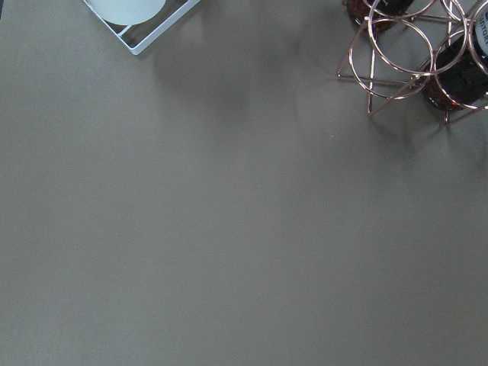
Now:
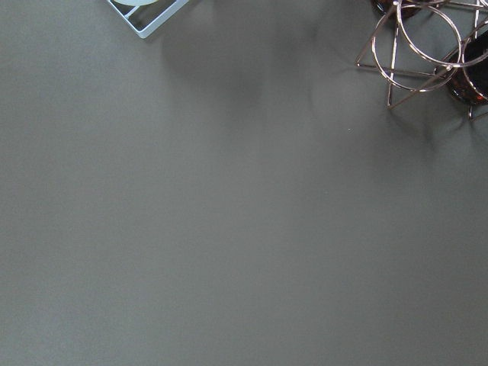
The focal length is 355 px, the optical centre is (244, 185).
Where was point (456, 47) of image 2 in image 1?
[429, 57]
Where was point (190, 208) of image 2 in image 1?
[182, 214]
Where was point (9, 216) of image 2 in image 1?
[9, 226]
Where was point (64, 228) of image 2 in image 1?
[62, 236]
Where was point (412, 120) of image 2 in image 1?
[391, 126]
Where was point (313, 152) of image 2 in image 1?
[299, 158]
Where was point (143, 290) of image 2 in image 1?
[139, 294]
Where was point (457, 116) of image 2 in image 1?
[434, 121]
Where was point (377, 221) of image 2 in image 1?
[361, 222]
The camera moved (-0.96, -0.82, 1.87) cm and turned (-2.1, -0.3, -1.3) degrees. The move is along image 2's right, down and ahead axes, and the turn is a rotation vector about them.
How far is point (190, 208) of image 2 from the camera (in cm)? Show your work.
Same point in image 1: (182, 214)
Lens distortion: small
Without the rotation = (182, 214) rotated by (2.1, 0.3, 1.3) degrees = (184, 200)
Shift in y = 200 - 208 = -8 px, too small to triangulate
Depth by eye ~ 38.2 cm
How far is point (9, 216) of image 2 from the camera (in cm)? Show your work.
Same point in image 1: (9, 226)
Lens distortion: small
Without the rotation = (9, 226) rotated by (2.1, 0.3, 1.3) degrees = (12, 207)
Shift in y = 207 - 216 = -9 px, too small to triangulate
Depth by eye ~ 38.2 cm
